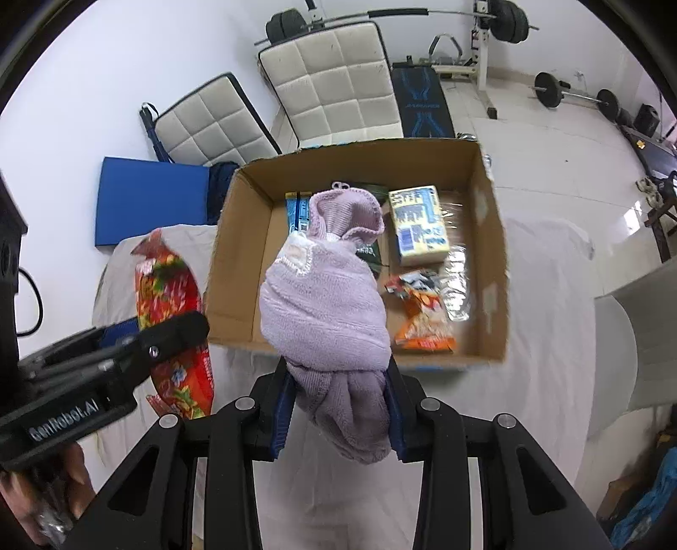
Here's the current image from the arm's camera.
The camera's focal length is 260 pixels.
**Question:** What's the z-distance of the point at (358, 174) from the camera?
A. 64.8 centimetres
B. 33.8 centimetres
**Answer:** B

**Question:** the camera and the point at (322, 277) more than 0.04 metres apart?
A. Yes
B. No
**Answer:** A

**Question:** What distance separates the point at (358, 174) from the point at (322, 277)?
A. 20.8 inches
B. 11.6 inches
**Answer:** B

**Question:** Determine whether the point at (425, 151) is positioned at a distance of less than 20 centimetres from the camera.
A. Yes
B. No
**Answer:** B

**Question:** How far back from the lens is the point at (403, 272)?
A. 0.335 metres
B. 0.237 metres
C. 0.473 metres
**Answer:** A

